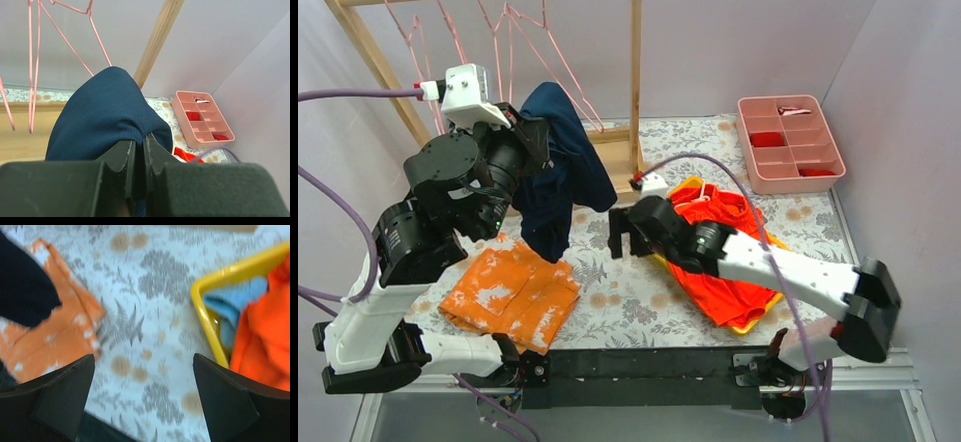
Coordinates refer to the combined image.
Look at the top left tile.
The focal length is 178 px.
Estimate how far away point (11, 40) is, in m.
0.609
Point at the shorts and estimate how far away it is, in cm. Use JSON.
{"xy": [102, 115], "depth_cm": 13.3}
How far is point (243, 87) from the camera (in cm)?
87.7
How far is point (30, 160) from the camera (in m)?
0.558
